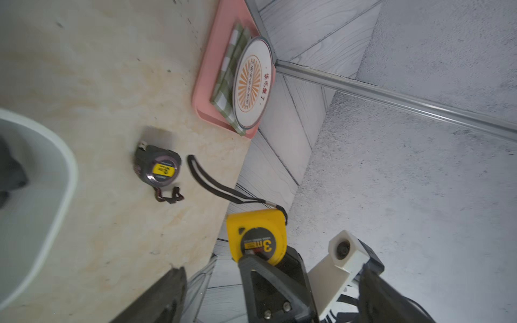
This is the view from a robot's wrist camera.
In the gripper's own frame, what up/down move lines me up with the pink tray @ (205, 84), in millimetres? The TCP, moving up or down in the tool frame to center on the pink tray @ (205, 84), needs to go 72 mm up.
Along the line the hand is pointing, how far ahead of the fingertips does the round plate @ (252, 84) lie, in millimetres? Something like 437 mm.
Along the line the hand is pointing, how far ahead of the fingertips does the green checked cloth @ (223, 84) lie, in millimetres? Something like 333 mm.
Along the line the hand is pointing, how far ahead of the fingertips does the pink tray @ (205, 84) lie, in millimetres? Something like 302 mm.
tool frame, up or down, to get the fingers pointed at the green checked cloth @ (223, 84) It's up.
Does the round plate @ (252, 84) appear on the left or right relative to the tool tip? I'd say left.
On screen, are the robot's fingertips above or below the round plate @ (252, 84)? The robot's fingertips appear below the round plate @ (252, 84) in the image.
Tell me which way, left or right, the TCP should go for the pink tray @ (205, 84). It's left for the pink tray @ (205, 84).
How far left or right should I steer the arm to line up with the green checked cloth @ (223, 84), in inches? It's 3.2 in to the left.
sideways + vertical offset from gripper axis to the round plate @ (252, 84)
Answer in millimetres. It's 31 mm to the left and 66 mm up.
